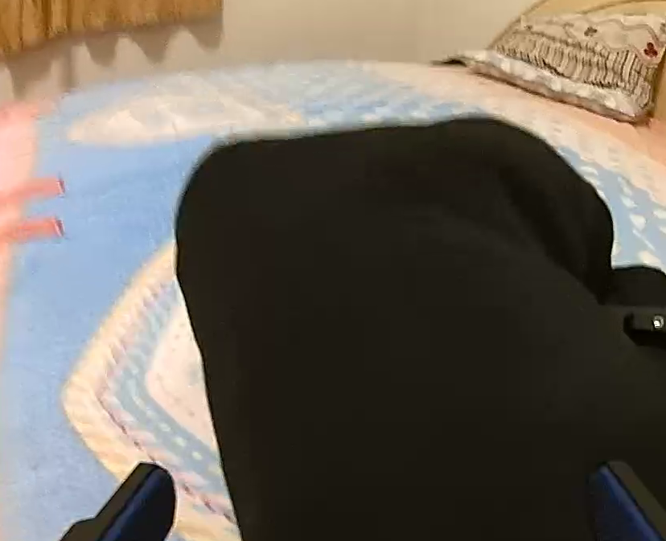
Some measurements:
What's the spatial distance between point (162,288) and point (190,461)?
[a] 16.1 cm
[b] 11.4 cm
a
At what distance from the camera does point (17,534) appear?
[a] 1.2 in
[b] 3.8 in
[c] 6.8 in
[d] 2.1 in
c
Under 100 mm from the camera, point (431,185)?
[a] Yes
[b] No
b
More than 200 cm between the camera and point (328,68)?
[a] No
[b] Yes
a
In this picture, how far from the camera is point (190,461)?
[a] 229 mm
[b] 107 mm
a
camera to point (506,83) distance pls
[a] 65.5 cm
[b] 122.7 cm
b
